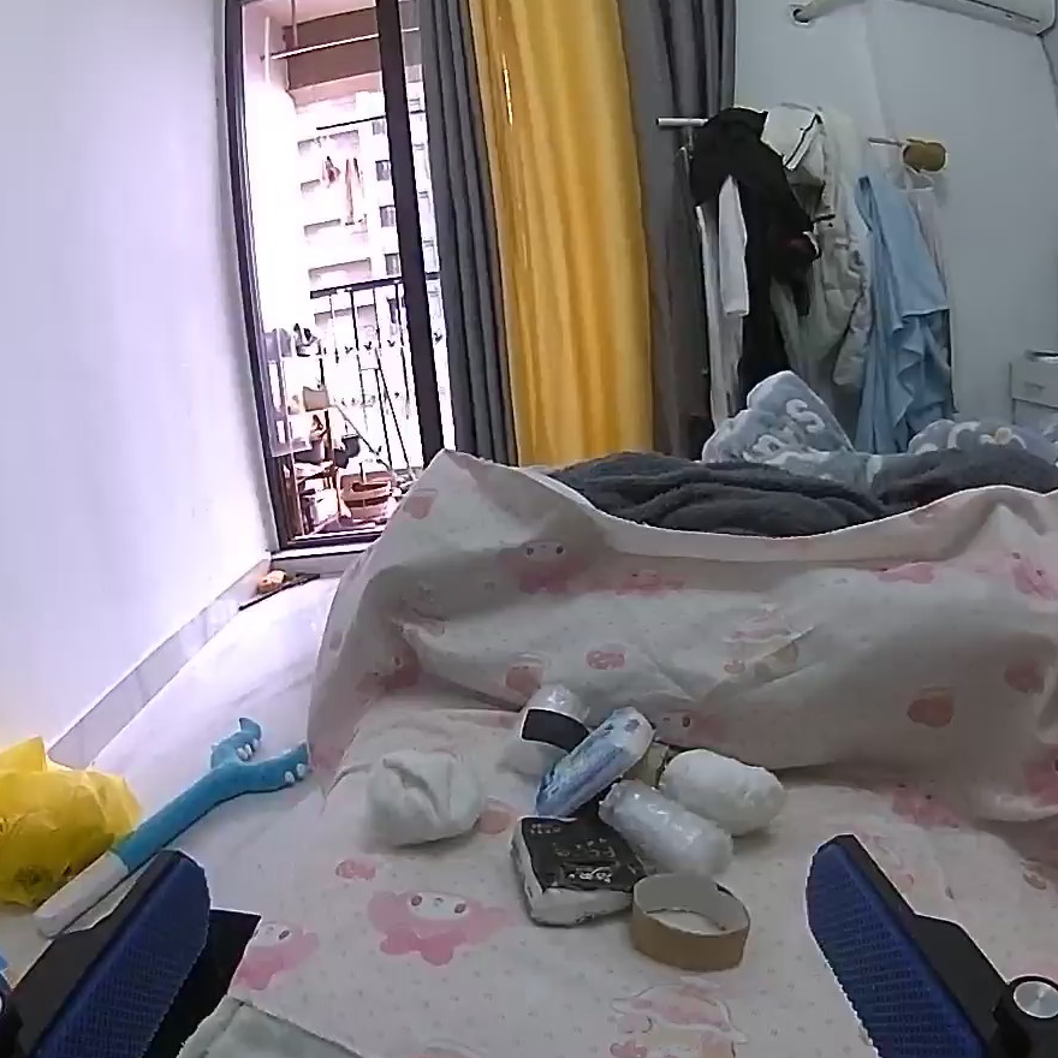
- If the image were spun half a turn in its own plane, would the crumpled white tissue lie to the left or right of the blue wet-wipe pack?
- right
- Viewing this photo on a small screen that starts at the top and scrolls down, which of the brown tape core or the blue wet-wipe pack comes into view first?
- the blue wet-wipe pack
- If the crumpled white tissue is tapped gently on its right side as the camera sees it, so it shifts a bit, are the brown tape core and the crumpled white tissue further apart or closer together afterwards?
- further apart
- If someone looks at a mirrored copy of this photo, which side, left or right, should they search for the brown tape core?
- left
